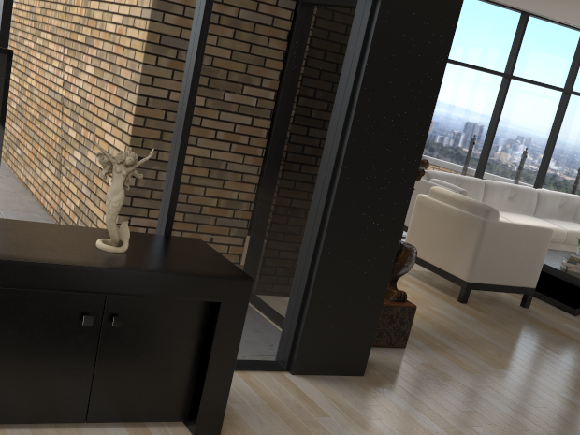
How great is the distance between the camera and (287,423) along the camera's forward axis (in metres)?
3.88

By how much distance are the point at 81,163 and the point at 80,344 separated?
0.93 metres

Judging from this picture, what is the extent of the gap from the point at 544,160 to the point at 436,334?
5.22 meters

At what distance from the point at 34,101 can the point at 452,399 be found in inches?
109

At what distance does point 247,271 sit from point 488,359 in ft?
7.16

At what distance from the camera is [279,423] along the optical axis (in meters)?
3.86

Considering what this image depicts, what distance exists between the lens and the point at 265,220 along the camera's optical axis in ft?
14.2

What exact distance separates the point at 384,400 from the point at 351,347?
378mm

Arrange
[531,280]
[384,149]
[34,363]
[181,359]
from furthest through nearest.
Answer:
[531,280] → [384,149] → [181,359] → [34,363]

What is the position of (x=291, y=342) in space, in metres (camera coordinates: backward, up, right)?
(-4.54, -0.69, 0.01)

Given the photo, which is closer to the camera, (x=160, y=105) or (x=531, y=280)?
(x=160, y=105)

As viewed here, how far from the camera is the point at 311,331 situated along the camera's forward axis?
14.8 feet

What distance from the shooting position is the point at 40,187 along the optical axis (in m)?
3.75

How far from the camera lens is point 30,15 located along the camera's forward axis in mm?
3559

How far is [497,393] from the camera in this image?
5.00m

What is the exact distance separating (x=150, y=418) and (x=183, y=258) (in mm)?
710

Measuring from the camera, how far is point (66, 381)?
3277 mm

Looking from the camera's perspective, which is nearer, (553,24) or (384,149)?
(384,149)

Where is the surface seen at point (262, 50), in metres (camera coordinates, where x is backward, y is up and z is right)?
(-4.08, 0.79, -0.13)

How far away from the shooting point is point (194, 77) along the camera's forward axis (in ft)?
12.8

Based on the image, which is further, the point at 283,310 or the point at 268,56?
the point at 283,310

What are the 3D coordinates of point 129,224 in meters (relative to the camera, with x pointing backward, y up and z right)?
(-3.98, -0.04, -0.77)

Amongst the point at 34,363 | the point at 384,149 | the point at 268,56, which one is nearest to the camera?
the point at 34,363
